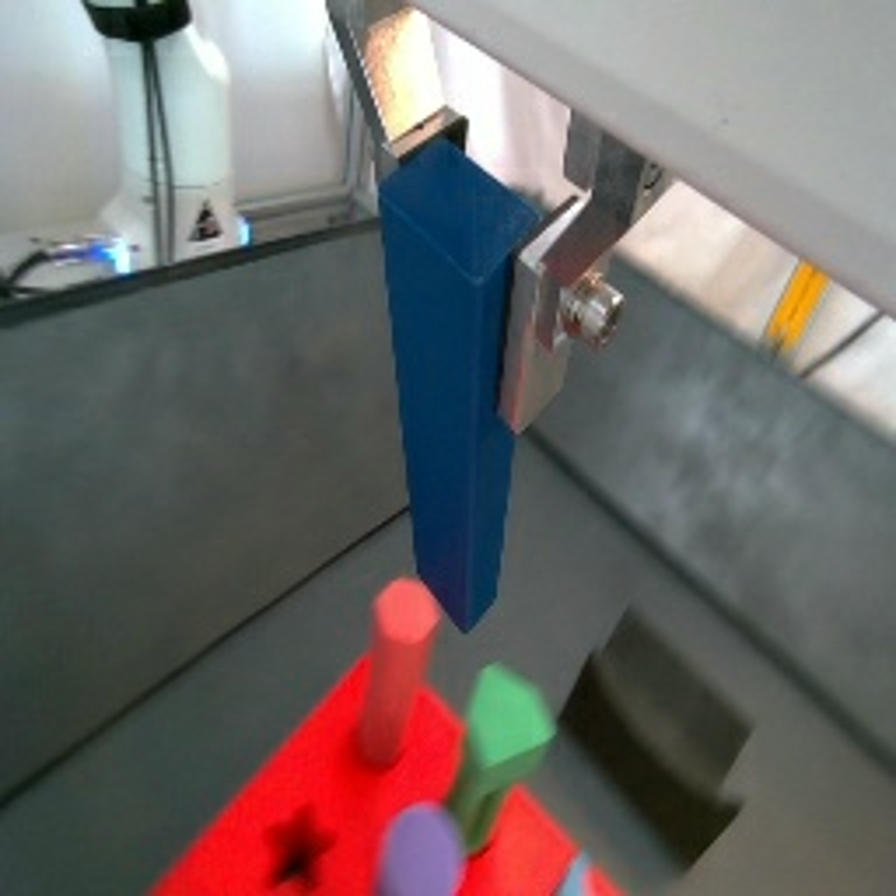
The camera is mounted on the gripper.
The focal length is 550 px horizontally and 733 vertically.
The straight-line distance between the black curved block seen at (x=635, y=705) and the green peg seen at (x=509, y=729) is 0.252 m.
